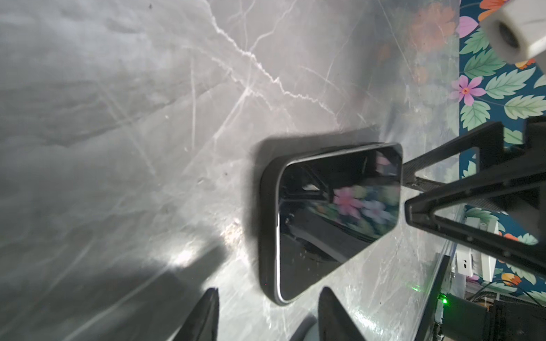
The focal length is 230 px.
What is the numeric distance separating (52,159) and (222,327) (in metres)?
0.067

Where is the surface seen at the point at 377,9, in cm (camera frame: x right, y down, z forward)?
(8.8, -12.6, 19.5)

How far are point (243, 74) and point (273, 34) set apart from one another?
29mm

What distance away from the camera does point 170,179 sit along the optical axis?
8.7 cm

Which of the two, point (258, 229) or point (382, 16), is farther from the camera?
point (382, 16)

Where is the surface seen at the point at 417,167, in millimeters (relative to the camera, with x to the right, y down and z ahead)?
(124, -2, 201)

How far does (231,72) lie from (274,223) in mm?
68

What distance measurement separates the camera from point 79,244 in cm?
7.0

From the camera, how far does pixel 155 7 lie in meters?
0.079

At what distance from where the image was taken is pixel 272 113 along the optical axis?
12.0 cm

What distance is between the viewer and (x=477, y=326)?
1.149ft

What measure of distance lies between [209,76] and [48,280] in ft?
0.266

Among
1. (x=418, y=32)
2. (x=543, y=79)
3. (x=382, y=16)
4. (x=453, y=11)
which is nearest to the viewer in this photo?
(x=382, y=16)

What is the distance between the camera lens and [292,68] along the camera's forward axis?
129 millimetres

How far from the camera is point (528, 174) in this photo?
11.2 centimetres

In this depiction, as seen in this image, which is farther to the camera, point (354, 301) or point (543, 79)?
point (543, 79)

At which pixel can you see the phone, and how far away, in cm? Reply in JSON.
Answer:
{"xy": [332, 217], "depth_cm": 14.0}

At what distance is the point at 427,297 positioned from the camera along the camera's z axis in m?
0.390
